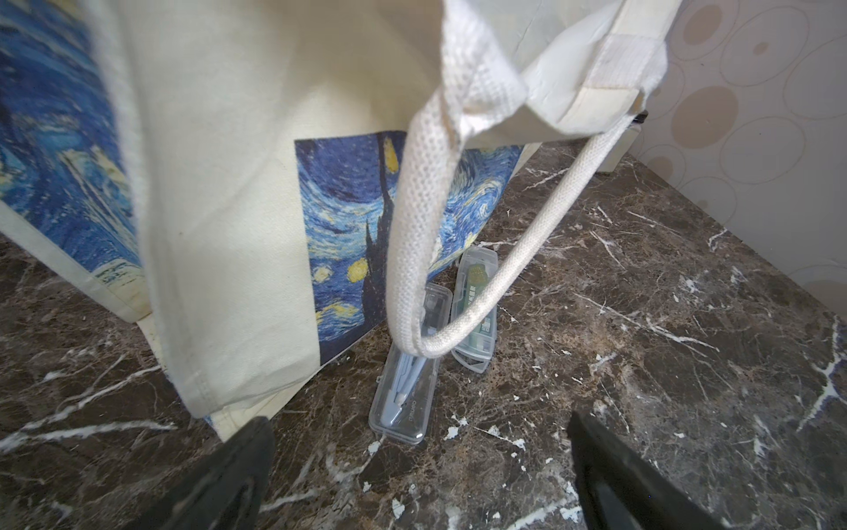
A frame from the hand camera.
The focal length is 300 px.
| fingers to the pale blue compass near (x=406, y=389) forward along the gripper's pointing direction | 11.0 centimeters |
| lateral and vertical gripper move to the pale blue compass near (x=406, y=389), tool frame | Left: 1.1 centimeters, down: 10.7 centimeters |
